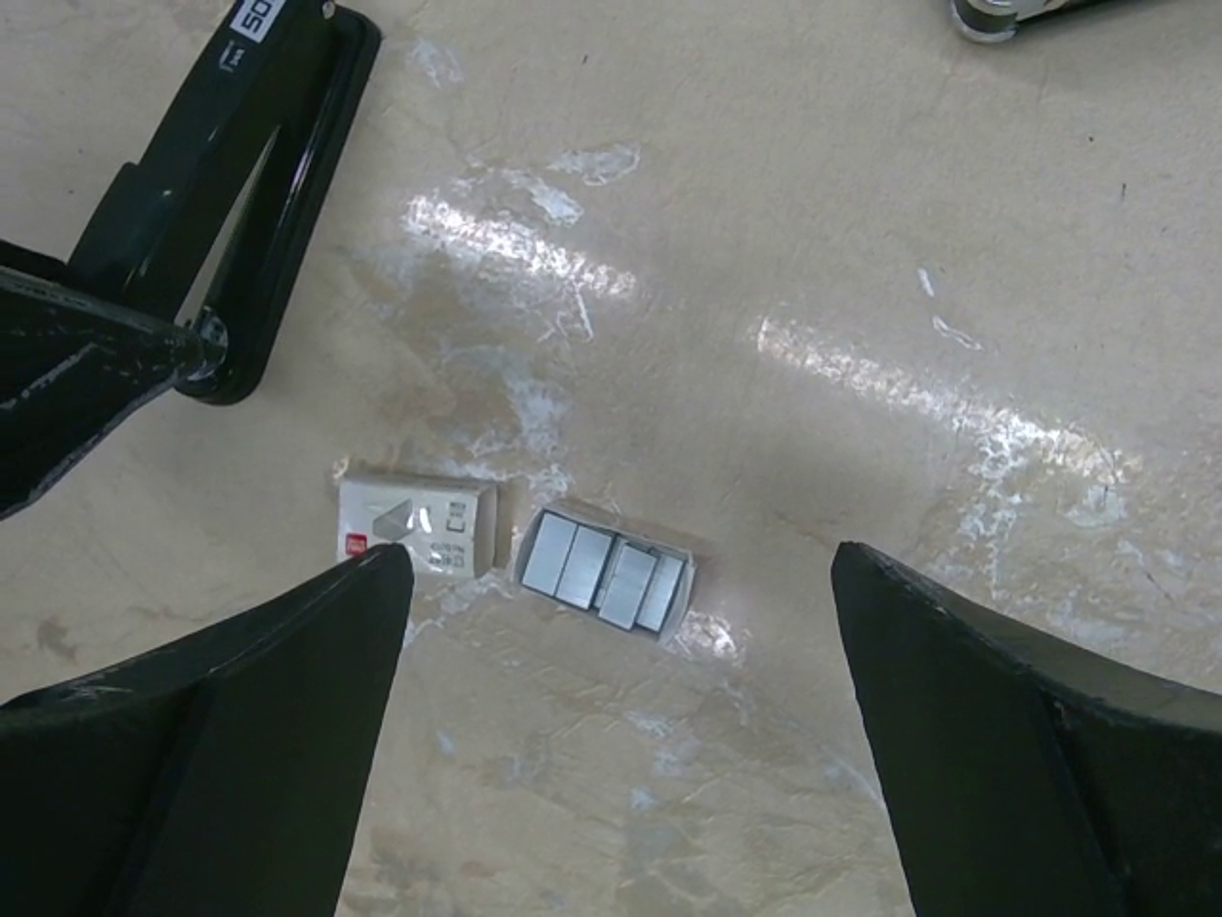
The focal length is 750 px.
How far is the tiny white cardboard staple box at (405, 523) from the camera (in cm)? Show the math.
Real size: about 5.7 cm
Endpoints: (339, 518), (495, 532)
Size in pixels = sqrt((495 - 339)^2 + (532 - 518)^2) = 157 px
Depth = focal length * real size / size in pixels = 750 * 5.7 / 157 = 27.2 cm
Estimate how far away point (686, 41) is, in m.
0.253
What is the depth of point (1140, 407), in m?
0.228
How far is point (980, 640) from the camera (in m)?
0.093
